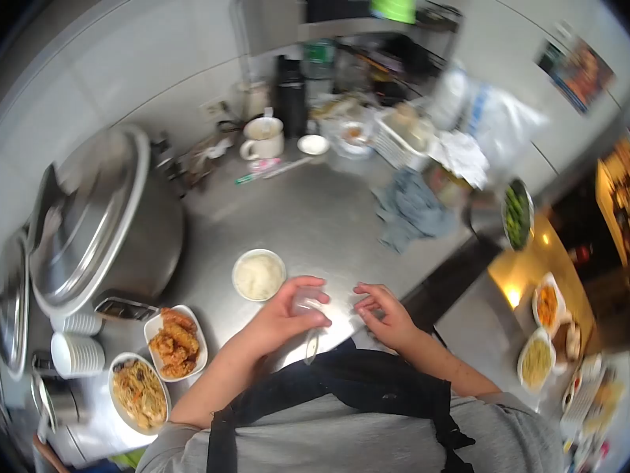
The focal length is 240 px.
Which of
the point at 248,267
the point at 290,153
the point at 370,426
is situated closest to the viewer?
the point at 370,426

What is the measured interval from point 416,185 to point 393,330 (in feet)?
1.194

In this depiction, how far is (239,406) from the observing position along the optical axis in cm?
21.1

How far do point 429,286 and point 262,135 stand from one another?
1.034 meters

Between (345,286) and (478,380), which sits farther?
(345,286)

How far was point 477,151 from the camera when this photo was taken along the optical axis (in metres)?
0.462

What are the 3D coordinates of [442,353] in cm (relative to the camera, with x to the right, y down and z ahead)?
(21.4, 19.6, 33.1)

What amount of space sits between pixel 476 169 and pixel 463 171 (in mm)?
49

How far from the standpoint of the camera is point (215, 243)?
0.538 m

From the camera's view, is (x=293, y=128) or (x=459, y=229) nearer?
(x=459, y=229)

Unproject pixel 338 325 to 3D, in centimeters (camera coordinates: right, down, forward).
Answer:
(4.7, 18.1, 46.8)

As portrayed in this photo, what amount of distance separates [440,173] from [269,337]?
1.727ft

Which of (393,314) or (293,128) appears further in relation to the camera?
(293,128)

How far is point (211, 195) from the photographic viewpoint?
59.9cm

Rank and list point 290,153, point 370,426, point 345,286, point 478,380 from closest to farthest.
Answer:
point 370,426
point 478,380
point 345,286
point 290,153

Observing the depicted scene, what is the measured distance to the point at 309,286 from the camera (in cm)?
33.1

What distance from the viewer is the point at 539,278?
50.8 centimetres

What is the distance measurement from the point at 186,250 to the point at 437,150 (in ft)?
2.102

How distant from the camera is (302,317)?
11.45 inches

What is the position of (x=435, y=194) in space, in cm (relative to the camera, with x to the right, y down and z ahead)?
(30.8, -11.1, 56.2)

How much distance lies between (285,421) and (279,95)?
654 millimetres

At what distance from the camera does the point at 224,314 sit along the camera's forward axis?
0.472 metres

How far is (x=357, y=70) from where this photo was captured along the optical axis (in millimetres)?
706
